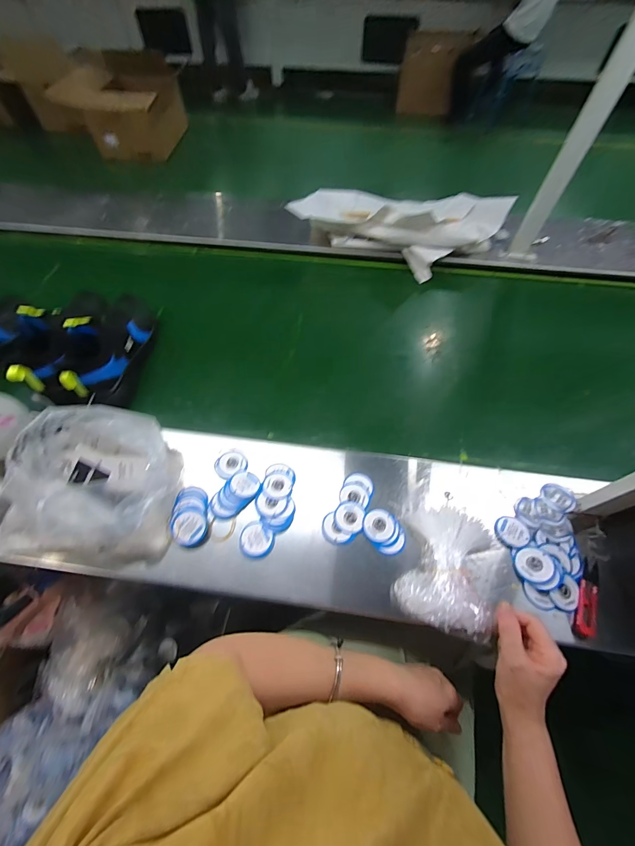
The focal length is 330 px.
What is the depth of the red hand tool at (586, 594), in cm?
44.3
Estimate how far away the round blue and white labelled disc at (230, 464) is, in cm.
54.8
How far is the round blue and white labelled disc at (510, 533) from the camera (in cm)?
48.1
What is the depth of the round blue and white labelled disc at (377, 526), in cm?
48.4
